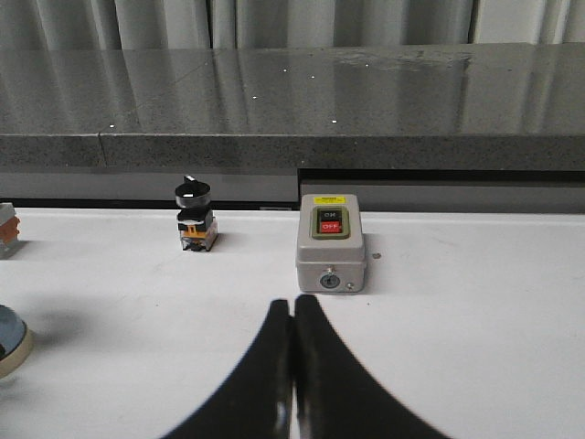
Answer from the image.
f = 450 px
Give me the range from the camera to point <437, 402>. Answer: ~0.295 meters
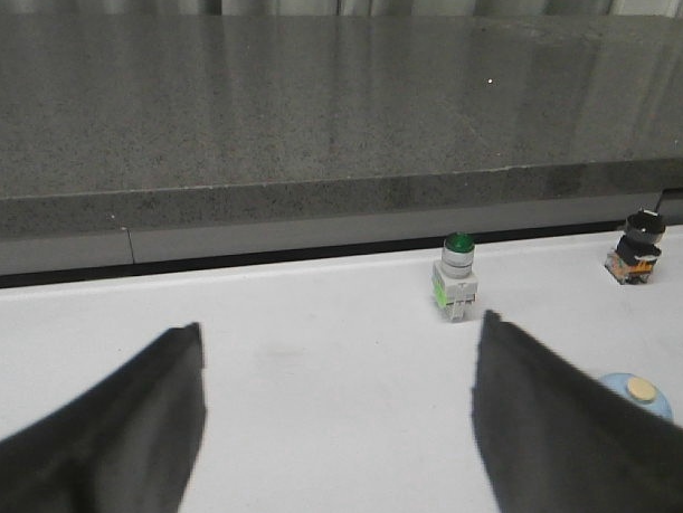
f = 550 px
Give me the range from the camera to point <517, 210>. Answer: ~0.596 meters
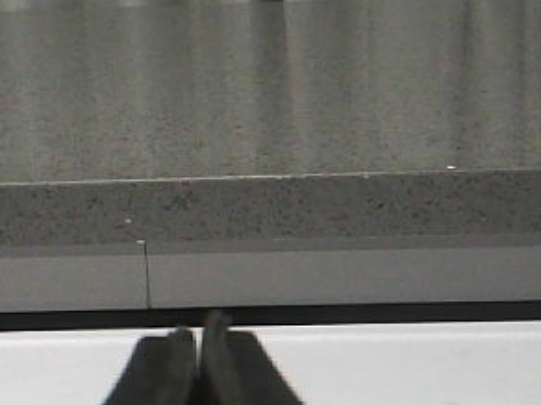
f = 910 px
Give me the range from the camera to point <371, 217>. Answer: ~0.521 meters
